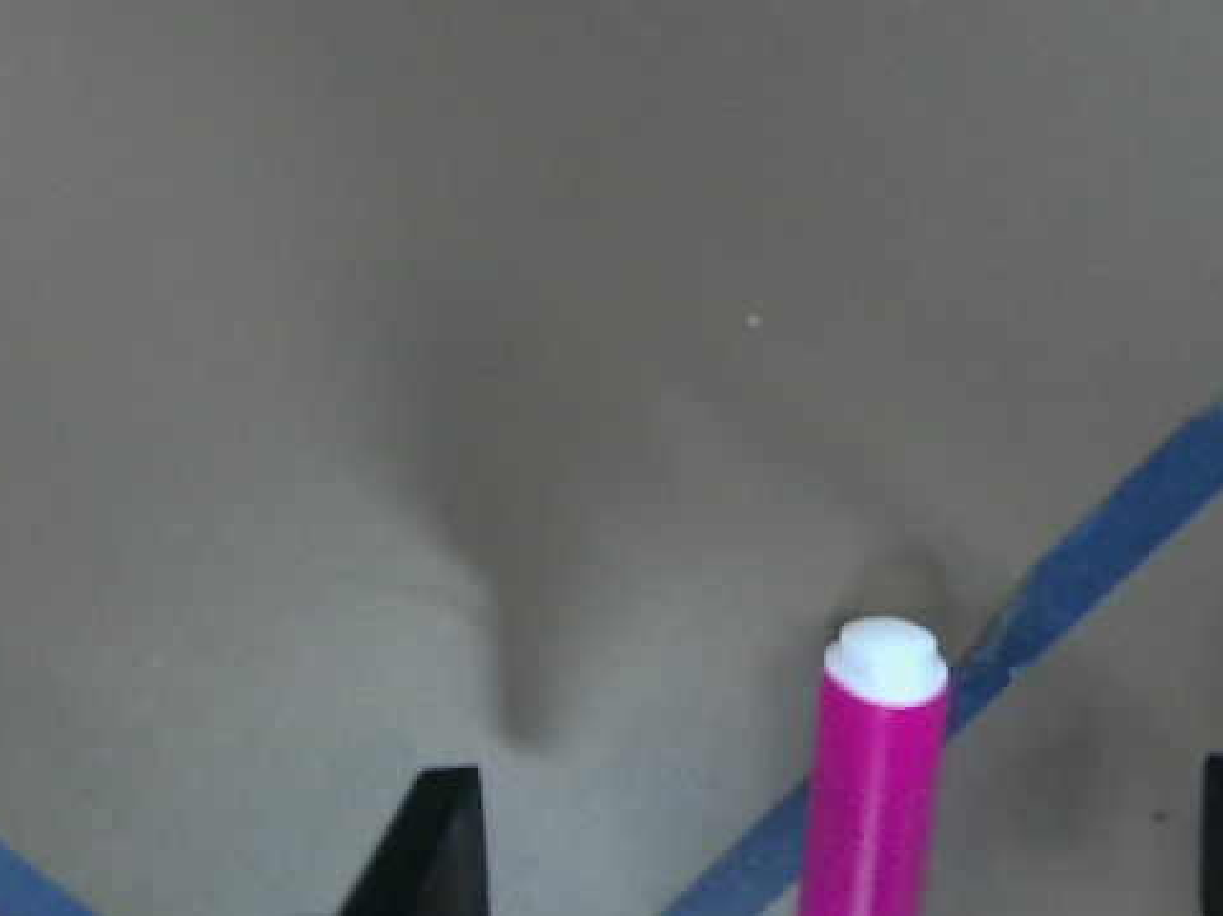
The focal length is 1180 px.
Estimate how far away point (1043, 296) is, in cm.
14.4
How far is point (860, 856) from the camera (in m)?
0.14
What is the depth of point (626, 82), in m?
0.14
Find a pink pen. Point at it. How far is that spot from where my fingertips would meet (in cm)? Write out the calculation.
Where the fingertips would meet: at (834, 787), depth ≈ 16.0 cm
Pink pen: at (868, 807), depth ≈ 14.3 cm
Forward = object depth - fingertip depth = 14.3 - 16.0 = -1.7 cm
Right of the fingertips ≈ 0.3 cm
Down from the fingertips ≈ -0.4 cm
Total distance = √(forward² + right² + down²) = √((-1.7)² + 0.3² + (-0.4)²) = 1.8 cm
